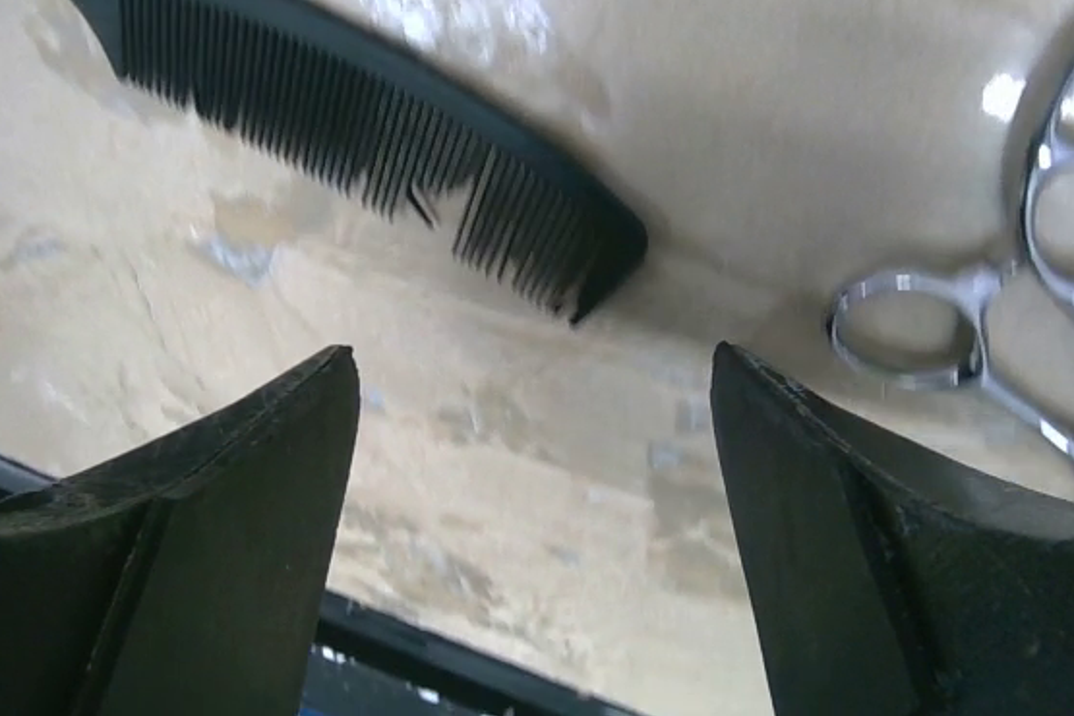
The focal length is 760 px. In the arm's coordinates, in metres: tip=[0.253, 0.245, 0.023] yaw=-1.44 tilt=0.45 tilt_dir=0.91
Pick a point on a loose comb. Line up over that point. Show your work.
Loose comb: at (372, 134)
Going straight down, the gripper lands at: (555, 320)
Error right in the picture ≈ -0.036 m
Error up in the picture ≈ 0.038 m
Picture right, in the arm's axes = (cos(yaw), sin(yaw)) = (cos(-1.44), sin(-1.44)) = (0.130, -0.991)
Picture up, in the arm's axes = (-sin(yaw), cos(yaw)) = (0.991, 0.130)
Move = error right × picture right + error up × picture up = -0.036 × (0.130, -0.991) + 0.038 × (0.991, 0.130) = (0.033, 0.041) m
Goal = tip + move = (0.253, 0.245) + (0.033, 0.041) = (0.286, 0.286) m
Length of the move = √(0.033² + 0.041²) = 0.053 m
Lined up before moving (within 0.02 m)? 0.053 ≥ 0.02, so no
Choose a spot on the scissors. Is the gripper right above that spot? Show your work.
Scissors: at (976, 293)
Going straight down, the gripper lands at: (555, 320)
Error right in the picture ≈ 0.075 m
Error up in the picture ≈ 0.024 m
Picture right, in the arm's axes = (cos(yaw), sin(yaw)) = (cos(-1.44), sin(-1.44)) = (0.130, -0.991)
Picture up, in the arm's axes = (-sin(yaw), cos(yaw)) = (0.991, 0.130)
Move = error right × picture right + error up × picture up = 0.075 × (0.130, -0.991) + 0.024 × (0.991, 0.130) = (0.034, -0.071) m
Goal = tip + move = (0.253, 0.245) + (0.034, -0.071) = (0.287, 0.174) m
Length of the move = √(0.034² + (-0.071)²) = 0.079 m
Lined up (within 0.02 m)? 0.079 ≥ 0.02, so no
